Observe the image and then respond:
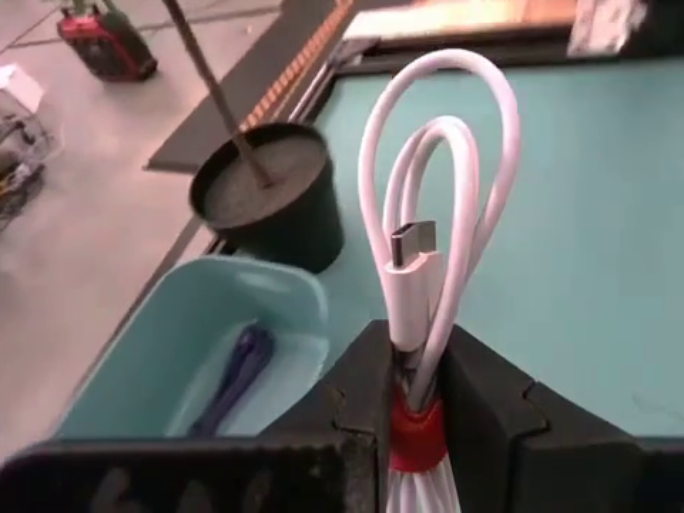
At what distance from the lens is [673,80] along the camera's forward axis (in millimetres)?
407

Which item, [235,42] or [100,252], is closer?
[100,252]

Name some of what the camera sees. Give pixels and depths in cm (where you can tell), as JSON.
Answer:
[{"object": "plug", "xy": [412, 242], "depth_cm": 9.4}, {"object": "red band", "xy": [416, 438]}, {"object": "blue cable", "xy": [234, 376]}]

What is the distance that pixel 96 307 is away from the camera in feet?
5.805

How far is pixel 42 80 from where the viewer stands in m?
3.406

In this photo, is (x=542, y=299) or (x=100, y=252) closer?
(x=542, y=299)

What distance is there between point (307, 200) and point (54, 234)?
2.221 meters

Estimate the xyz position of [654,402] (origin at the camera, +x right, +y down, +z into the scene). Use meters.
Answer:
(0.186, 0.087, 0.259)

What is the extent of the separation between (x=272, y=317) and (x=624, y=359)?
0.837ft

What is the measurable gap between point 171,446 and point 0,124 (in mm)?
3421

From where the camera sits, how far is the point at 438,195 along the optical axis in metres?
0.415

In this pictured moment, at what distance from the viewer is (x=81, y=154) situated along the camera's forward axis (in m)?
2.565

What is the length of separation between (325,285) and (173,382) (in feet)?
0.467

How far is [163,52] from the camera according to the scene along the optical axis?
3.106 meters

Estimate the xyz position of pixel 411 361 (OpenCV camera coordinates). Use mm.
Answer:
(14, 21, 92)

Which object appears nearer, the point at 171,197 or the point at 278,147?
the point at 278,147

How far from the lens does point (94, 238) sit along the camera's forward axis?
2.047 metres

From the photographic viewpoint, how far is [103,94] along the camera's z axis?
2.968m
